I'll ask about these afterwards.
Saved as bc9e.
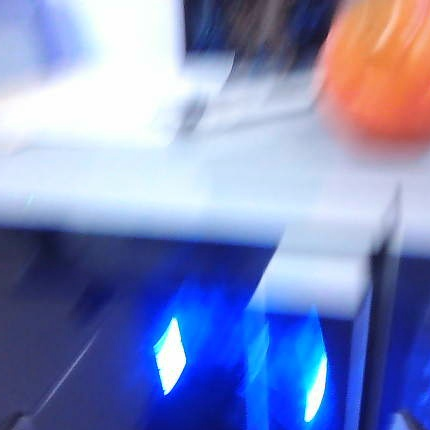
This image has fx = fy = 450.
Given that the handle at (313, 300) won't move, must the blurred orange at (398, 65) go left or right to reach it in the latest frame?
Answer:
Left
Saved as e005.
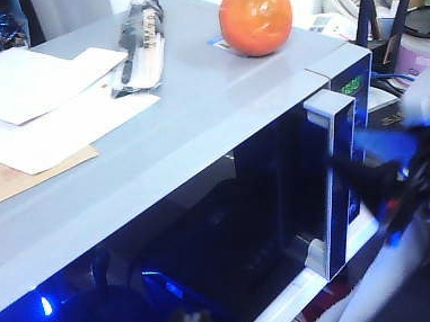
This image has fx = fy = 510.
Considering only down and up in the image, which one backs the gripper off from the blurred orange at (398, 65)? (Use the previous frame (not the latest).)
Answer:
Down
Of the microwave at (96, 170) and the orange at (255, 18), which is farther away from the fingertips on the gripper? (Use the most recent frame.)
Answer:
The orange
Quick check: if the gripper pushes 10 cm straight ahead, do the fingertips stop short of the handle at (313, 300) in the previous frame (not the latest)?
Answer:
Nope
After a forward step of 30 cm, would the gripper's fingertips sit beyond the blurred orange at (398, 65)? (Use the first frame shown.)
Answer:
Yep
